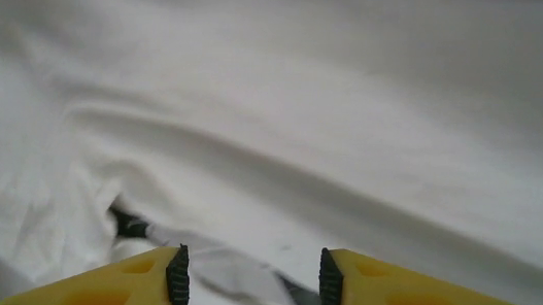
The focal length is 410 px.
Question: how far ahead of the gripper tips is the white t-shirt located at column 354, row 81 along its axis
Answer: roughly 7.0 cm

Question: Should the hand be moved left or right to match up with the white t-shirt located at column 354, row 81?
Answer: right

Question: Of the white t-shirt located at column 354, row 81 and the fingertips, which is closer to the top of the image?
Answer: the white t-shirt located at column 354, row 81

